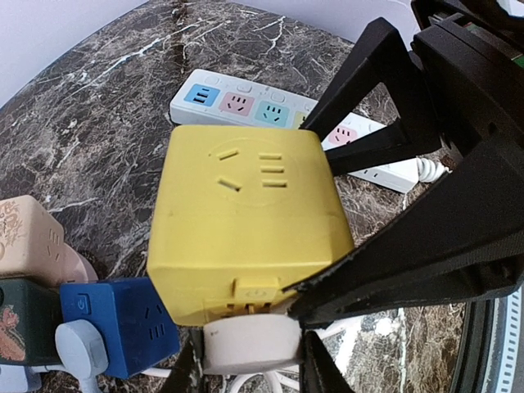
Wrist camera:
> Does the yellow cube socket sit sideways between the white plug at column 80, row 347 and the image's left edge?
No
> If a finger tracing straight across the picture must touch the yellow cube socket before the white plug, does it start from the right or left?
Right
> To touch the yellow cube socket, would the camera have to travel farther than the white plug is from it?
No
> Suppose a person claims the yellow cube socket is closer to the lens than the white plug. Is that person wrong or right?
Right
